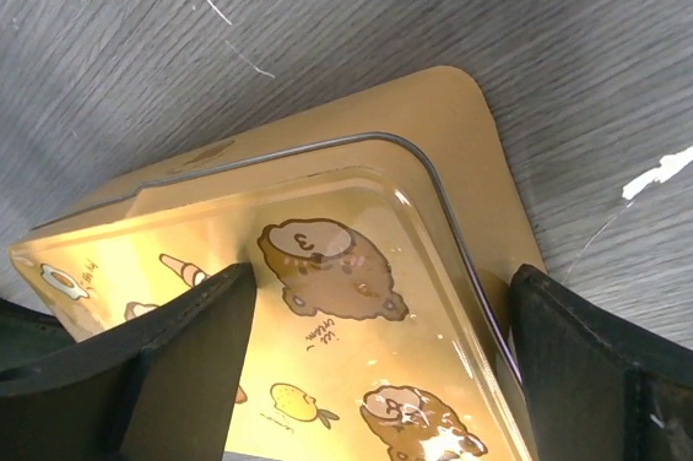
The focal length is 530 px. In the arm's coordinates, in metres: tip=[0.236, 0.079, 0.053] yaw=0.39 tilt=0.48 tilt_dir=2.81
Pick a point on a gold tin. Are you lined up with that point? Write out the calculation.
Gold tin: pixel (357, 196)
Where the gripper would land: (377, 273)
Gap right in the image ≈ 0.003 m
Gap up in the image ≈ 0.037 m
Image right, in the arm's axes = (cos(yaw), sin(yaw)) = (cos(0.39), sin(0.39)) = (0.925, 0.380)
Image up, in the arm's axes = (-sin(yaw), cos(yaw)) = (-0.380, 0.925)
Move = gap right × image right + gap up × image up = 0.003 × (0.925, 0.380) + 0.037 × (-0.380, 0.925) = (-0.011, 0.035) m
New position = tip + move = (0.236, 0.079) + (-0.011, 0.035) = (0.225, 0.114) m
Distance to move = √((-0.011)² + 0.035²) = 0.037 m
Lined up (within 0.02 m)? 0.037 ≥ 0.02, so no
